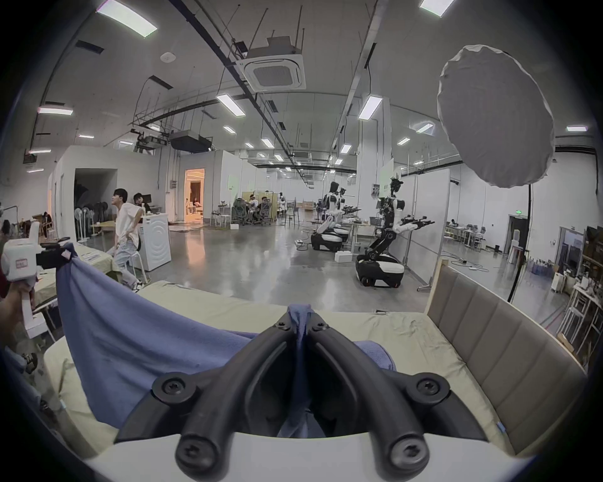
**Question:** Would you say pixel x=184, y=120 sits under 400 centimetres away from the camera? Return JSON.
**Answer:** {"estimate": false}

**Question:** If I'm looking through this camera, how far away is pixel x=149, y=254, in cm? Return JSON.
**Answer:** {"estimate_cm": 204.8}

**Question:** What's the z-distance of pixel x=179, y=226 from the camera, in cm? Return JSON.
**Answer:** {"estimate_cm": 569.3}

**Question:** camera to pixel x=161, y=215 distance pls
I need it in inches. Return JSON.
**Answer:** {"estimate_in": 90.3}

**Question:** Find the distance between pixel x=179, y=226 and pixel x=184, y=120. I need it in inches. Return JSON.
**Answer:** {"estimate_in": 186.1}

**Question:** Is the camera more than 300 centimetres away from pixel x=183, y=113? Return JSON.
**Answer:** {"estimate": true}

